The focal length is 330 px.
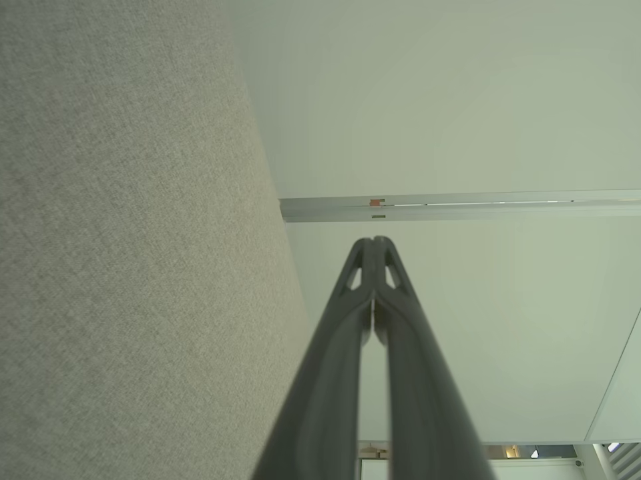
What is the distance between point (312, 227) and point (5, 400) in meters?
0.727

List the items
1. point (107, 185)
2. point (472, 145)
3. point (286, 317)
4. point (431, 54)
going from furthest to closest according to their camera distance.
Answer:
point (472, 145), point (431, 54), point (286, 317), point (107, 185)

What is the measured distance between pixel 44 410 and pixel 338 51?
0.633 metres

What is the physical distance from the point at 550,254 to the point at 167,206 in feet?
2.740

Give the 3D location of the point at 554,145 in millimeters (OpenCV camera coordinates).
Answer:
(476, -194, 595)

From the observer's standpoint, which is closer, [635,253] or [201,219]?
[201,219]

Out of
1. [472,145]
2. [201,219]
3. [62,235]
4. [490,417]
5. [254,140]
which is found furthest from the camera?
[490,417]

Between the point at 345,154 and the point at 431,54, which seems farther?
the point at 345,154

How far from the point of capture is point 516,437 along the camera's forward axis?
113.0cm

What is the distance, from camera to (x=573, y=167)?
609 mm

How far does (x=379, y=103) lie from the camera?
631 millimetres

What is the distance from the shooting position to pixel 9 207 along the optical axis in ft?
0.451

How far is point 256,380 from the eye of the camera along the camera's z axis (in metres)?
0.352

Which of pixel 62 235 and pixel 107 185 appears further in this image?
pixel 107 185

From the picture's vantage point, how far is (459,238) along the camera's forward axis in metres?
0.766

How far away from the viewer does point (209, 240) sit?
27.2 centimetres

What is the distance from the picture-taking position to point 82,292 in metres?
0.168

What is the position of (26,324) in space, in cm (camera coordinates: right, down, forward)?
(-12.1, 3.5, 14.5)

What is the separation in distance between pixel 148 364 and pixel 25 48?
171 mm

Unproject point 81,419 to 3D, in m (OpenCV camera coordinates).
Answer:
(-0.115, 0.087, 0.169)

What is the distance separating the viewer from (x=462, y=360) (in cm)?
98.0

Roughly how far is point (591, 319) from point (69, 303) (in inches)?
42.85

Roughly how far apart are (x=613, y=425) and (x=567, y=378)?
32.2 cm
